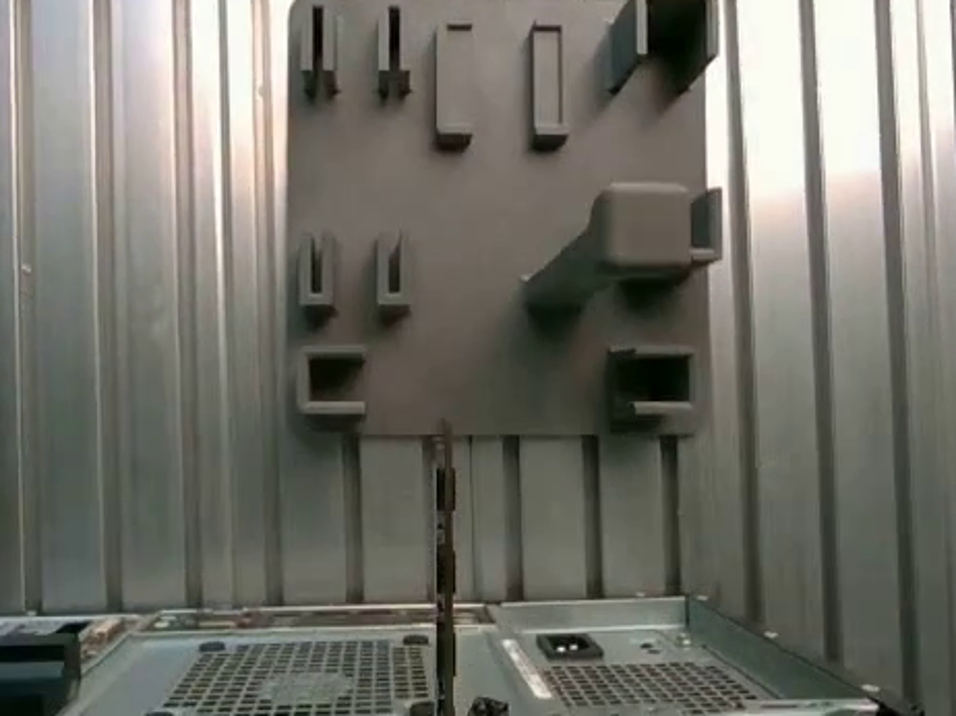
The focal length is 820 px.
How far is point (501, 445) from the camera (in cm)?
40.6
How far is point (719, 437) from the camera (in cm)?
40.7
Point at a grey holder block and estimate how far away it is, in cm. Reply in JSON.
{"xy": [665, 27], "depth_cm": 39.1}
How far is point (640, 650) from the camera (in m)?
0.359
